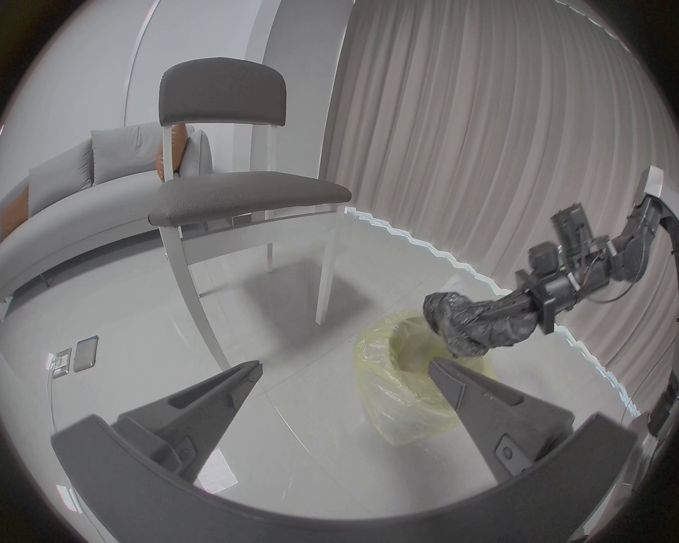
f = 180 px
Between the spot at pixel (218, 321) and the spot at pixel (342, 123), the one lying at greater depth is the spot at pixel (342, 123).
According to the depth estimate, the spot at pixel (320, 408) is 15.6 inches from the camera.
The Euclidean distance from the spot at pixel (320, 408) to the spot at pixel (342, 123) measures 91.8 inches.
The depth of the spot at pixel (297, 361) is 19.5 inches.
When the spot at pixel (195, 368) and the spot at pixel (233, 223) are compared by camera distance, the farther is the spot at pixel (195, 368).
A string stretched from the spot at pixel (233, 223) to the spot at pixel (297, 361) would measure 16.2 inches.
